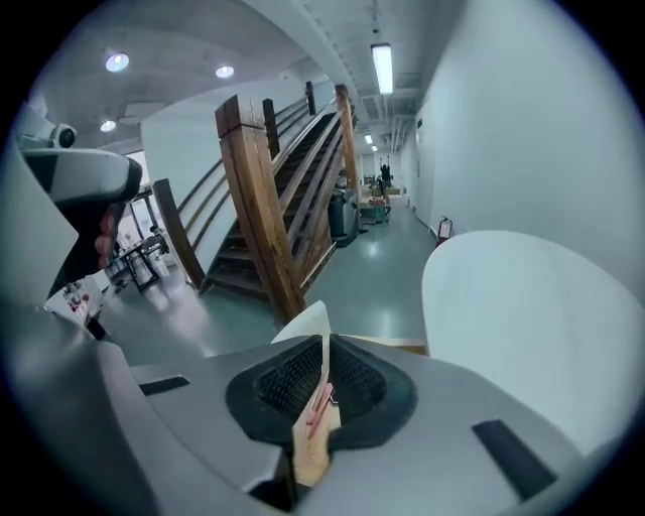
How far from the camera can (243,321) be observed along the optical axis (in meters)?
1.133

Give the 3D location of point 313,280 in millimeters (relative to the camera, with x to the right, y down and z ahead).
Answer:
(-136, 199, 1537)

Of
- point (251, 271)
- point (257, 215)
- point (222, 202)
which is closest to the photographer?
point (257, 215)

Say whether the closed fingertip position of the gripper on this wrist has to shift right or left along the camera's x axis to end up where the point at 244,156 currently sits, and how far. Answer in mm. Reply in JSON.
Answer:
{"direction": "left", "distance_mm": 337}

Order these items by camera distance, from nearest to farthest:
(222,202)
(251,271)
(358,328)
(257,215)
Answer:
(257,215) < (358,328) < (251,271) < (222,202)

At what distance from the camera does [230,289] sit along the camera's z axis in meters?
1.482

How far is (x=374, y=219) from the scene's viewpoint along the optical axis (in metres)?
2.890

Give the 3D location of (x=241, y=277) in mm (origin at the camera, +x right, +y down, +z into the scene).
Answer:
(-899, 173, 1469)

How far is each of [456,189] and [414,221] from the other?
178.9 centimetres

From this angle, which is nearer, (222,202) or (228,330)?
(228,330)

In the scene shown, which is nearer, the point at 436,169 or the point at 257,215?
the point at 257,215

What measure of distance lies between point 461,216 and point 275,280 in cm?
167.4

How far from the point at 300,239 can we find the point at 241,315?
867mm

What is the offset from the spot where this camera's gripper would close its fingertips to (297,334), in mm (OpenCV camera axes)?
(-36, 53, 100)

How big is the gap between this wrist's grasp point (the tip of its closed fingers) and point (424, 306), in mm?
101

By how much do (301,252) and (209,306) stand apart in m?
1.157

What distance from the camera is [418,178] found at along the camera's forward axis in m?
2.684

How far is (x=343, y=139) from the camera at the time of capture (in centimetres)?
201.6

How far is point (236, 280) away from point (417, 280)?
1794 mm

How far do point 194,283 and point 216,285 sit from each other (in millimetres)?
307

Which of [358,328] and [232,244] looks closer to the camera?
[358,328]

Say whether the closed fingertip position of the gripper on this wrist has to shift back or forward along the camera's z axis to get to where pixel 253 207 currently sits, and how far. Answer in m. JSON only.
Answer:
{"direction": "forward", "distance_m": 0.516}

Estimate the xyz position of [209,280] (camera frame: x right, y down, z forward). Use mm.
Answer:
(-1453, 240, 1596)

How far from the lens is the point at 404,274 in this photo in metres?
1.427

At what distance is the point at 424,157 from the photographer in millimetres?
2110

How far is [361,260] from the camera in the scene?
1775mm

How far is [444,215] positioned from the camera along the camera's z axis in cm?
156.1
